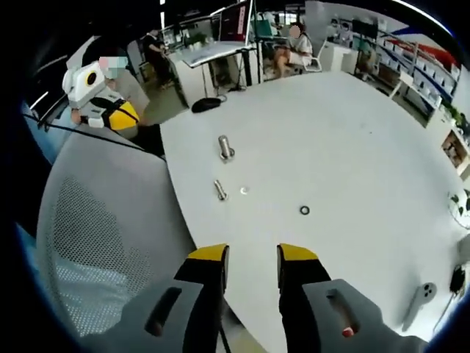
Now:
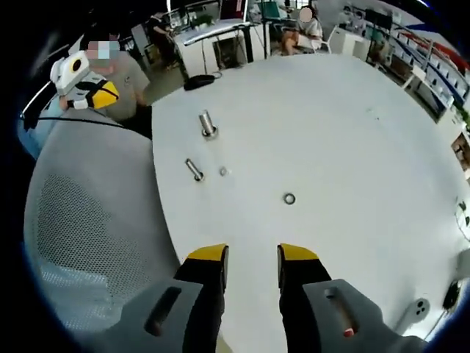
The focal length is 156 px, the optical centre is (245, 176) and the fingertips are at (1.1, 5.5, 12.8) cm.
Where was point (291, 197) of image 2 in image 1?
[306, 209]
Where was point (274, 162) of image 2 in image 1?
[287, 179]
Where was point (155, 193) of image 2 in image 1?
[177, 213]
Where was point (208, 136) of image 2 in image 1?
[226, 158]
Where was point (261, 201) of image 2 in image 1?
[281, 214]
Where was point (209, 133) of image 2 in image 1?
[227, 156]
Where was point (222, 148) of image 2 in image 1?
[240, 169]
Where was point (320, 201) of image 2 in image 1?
[329, 210]
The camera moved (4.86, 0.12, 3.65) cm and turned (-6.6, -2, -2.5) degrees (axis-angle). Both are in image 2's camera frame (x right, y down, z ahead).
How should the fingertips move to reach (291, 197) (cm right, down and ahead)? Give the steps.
Same point in image 1: (306, 209)
Lens distortion: too large to triangulate
Depth by eye ~ 24.2 cm
Right of the camera ~ 7.4 cm
Down from the camera ~ 3.4 cm
From the fingertips = (right, down, depth) - fingertips = (7.4, 3.4, 24.2) - (1.1, 5.5, 12.8) = (6.3, -2.1, 11.4) cm
Would the fingertips close on that exact spot? no
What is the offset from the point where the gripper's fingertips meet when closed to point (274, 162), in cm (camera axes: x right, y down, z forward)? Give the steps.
Same point in image 1: (287, 179)
Lens distortion: too large to triangulate
Depth by eye ~ 27.7 cm
Right of the camera = (x - centre x) * depth / focal length = (274 - 245) * 27.7 / 156 = 5.1 cm
Down from the camera = (y - centre y) * depth / focal length = (162 - 176) * 27.7 / 156 = -2.5 cm
From the fingertips = (right, down, depth) - fingertips = (5.1, -2.5, 27.7) - (1.1, 5.5, 12.8) = (4.0, -8.0, 14.9) cm
Would the fingertips close on that exact spot? no
